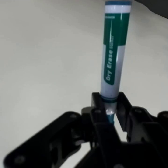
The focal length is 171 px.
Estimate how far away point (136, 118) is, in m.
0.117
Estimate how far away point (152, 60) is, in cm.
56.2
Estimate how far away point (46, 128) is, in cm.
10.6
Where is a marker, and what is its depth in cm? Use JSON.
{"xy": [114, 53], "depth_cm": 13.1}
